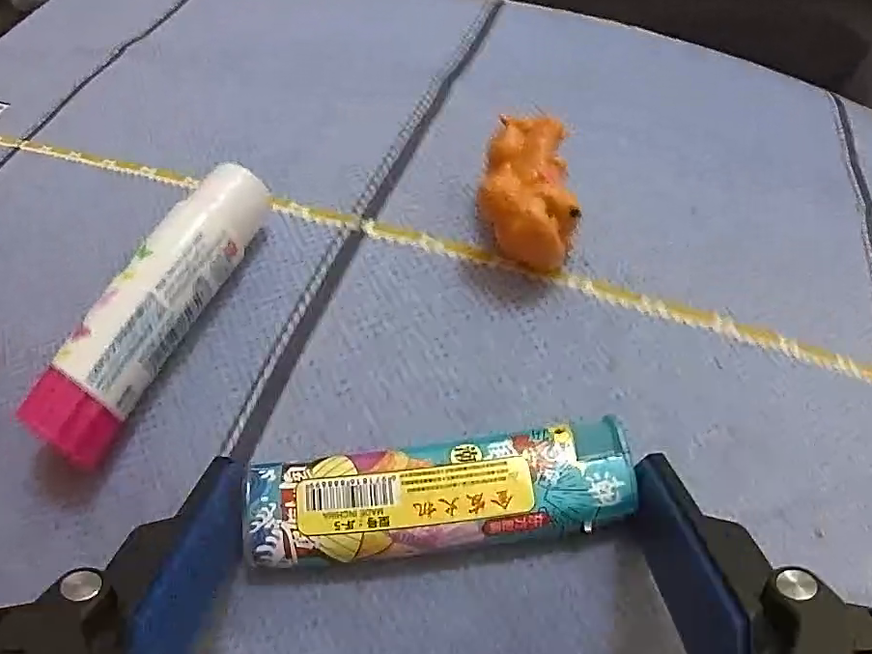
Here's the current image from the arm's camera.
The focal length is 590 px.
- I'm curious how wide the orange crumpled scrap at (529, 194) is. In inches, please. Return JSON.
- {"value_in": 1.0}
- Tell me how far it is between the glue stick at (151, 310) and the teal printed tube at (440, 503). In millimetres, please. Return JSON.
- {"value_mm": 77}
